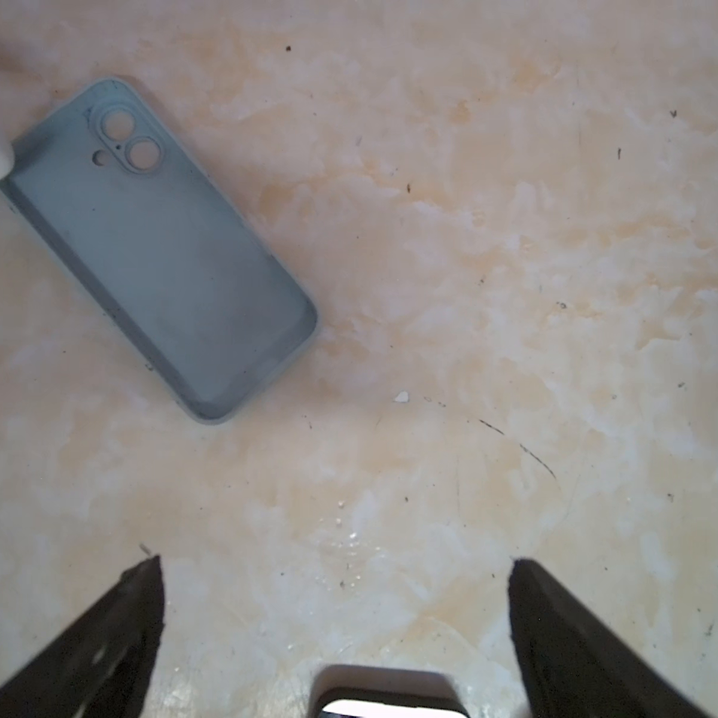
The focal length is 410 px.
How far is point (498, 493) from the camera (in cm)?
19.8
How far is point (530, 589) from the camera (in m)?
0.086
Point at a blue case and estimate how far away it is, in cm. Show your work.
Position in the image: (115, 195)
Edge pixels: (47, 117), (270, 380)
Span in the image = √((270 - 47)² + (380 - 117)²) = 345 px
Physical span ≈ 15.2 cm
Distance = focal length · physical span / span in the image = 410 · 15.2 / 345 = 18.1 cm
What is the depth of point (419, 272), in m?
0.207
